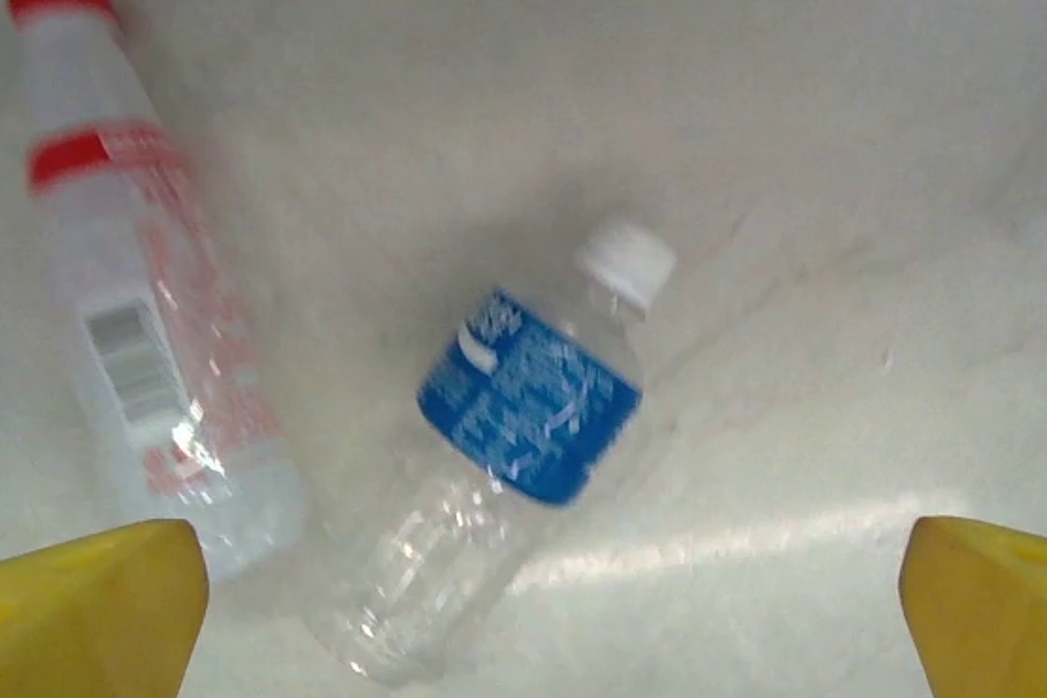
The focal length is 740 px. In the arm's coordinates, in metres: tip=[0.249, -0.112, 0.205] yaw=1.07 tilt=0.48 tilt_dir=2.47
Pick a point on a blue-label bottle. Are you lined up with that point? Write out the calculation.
Blue-label bottle: pixel (519, 429)
Spot straight below the gripper: (511, 408)
Gap right in the image: about 0.003 m
Gap up in the image: about -0.005 m
Image right, in the arm's axes = (cos(yaw), sin(yaw)) = (cos(1.07), sin(1.07)) = (0.480, 0.877)
Image up, in the arm's axes = (-sin(yaw), cos(yaw)) = (-0.877, 0.480)
Move = gap right * image right + gap up * image up = 0.003 * (0.480, 0.877) + (-0.005) * (-0.877, 0.480) = (0.006, 0.000) m
Goal = tip + move = (0.249, -0.112) + (0.006, 0.000) = (0.255, -0.112) m
Length of the move = sqrt(0.006^2 + 0.000^2) = 0.006 m
Lined up (within 0.02 m)? 0.006 < 0.02, so yes
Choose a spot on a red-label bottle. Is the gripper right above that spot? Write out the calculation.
Red-label bottle: pixel (142, 334)
Spot straight below the gripper: (511, 408)
Gap right in the image: about -0.109 m
Gap up in the image: about 0.022 m
Image right, in the arm's axes = (cos(yaw), sin(yaw)) = (cos(1.07), sin(1.07)) = (0.480, 0.877)
Image up, in the arm's axes = (-sin(yaw), cos(yaw)) = (-0.877, 0.480)
Move = gap right * image right + gap up * image up = -0.109 * (0.480, 0.877) + 0.022 * (-0.877, 0.480) = (-0.072, -0.085) m
Goal = tip + move = (0.249, -0.112) + (-0.072, -0.085) = (0.177, -0.197) m
Length of the move = sqrt((-0.072)^2 + (-0.085)^2) = 0.111 m
Lined up (within 0.02 m)? 0.111 >= 0.02, so no
